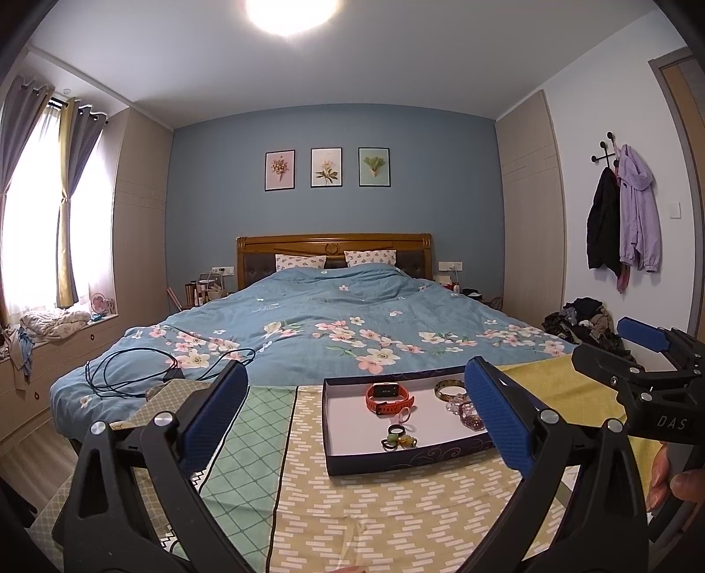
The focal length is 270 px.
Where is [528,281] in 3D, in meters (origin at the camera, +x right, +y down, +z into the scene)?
(1.588, -0.020, 2.137)

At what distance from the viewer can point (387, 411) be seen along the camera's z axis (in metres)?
0.355

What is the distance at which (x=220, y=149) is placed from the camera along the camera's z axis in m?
2.306

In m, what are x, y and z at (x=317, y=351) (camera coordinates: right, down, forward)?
(-0.101, 0.180, 0.706)

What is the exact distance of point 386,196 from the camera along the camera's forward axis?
243.5 cm

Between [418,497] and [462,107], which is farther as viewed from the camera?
[462,107]

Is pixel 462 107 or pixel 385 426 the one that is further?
pixel 462 107

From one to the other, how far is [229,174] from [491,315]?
8.385 feet

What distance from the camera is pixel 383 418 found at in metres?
0.346

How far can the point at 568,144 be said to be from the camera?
1392 millimetres

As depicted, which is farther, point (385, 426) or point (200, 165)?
point (200, 165)

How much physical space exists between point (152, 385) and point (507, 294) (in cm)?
289.0

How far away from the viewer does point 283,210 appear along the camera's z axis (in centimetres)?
241.5

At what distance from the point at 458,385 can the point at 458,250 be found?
2.311 m

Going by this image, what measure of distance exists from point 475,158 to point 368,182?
117.6cm

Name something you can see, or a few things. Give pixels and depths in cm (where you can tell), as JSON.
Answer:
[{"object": "shallow dark-blue tray", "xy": [410, 461], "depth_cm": 24.5}, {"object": "orange smartwatch", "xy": [390, 397]}, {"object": "gold bangle", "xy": [450, 388]}]

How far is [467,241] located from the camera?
2513 mm

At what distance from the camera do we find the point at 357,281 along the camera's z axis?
2.030 m
